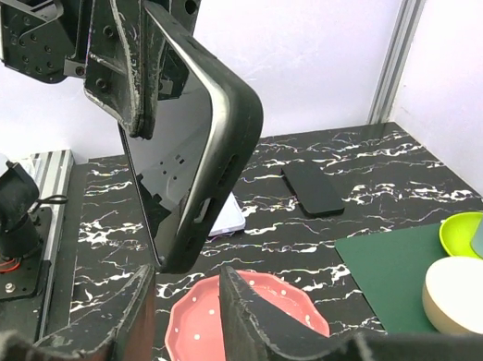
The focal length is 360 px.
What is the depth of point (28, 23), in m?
0.291
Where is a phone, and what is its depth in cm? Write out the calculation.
Position in the image: (189, 166)
Endpoints: (164, 271), (205, 50)
Size in pixels = √((205 − 164)² + (271 − 50)²) = 225 px
Physical size ≈ 7.9 cm
Distance from the camera = focal length × physical size / size in pixels = 360 × 7.9 / 225 = 12.6 cm
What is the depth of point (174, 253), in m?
0.127
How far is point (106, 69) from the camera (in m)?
0.215
